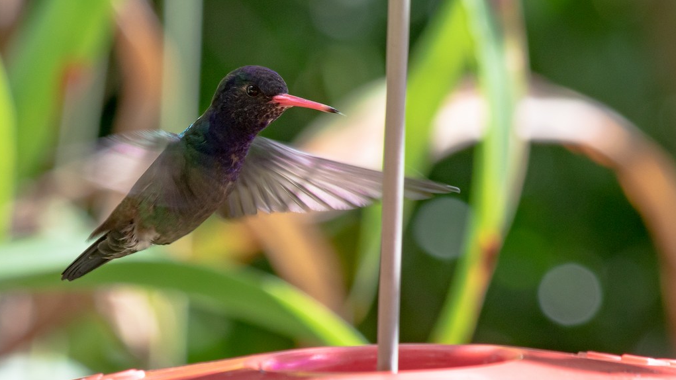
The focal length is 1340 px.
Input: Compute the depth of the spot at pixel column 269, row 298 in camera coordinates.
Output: Approximately 425 millimetres.
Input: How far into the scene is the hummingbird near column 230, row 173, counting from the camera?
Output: Approximately 345 millimetres.
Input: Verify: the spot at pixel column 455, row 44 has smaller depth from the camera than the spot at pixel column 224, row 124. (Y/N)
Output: N
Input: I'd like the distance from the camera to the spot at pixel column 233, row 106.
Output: It's 333 millimetres away.
